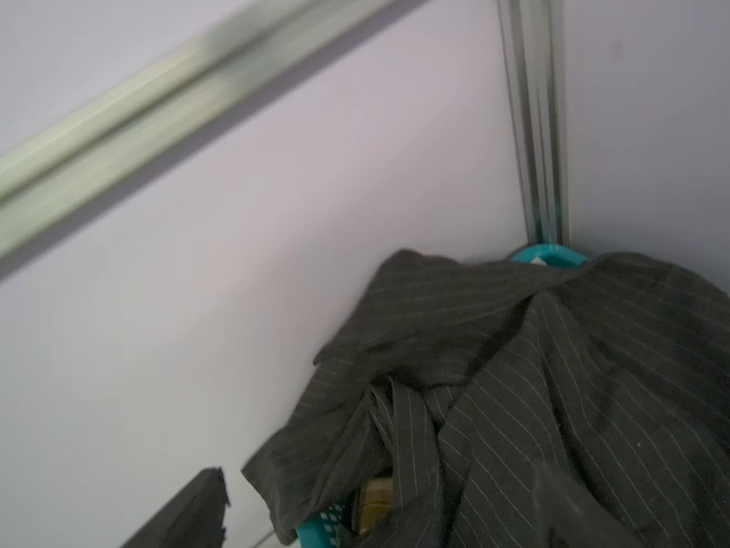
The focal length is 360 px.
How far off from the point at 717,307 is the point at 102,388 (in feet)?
1.42

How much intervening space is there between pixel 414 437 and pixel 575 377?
12.3 centimetres

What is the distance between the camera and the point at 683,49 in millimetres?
211

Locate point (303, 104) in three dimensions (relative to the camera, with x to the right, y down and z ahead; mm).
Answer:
(-41, -105, 241)

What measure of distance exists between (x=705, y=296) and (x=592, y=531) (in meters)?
0.27

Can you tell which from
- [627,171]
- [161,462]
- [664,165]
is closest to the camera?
[664,165]

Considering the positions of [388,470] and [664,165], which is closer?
[664,165]

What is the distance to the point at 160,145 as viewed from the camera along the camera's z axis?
0.20 metres

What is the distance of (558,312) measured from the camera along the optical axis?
27.6 centimetres

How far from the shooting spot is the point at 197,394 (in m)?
0.30

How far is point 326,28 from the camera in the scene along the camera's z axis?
0.21m

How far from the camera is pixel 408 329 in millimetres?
301

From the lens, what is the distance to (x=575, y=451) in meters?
0.23

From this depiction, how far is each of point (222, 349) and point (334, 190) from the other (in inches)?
5.92

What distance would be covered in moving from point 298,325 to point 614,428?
244 millimetres

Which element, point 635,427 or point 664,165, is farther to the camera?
point 664,165

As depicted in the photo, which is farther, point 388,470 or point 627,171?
point 388,470

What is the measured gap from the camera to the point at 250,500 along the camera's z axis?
389mm

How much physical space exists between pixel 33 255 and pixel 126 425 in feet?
0.46

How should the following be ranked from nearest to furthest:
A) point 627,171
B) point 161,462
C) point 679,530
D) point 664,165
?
point 679,530 < point 664,165 < point 627,171 < point 161,462

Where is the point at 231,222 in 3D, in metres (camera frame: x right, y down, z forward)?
(-0.093, -0.034, 0.254)

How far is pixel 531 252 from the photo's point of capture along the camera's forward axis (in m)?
0.39

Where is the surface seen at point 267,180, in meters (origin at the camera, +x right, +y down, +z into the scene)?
(-0.067, -0.061, 0.253)
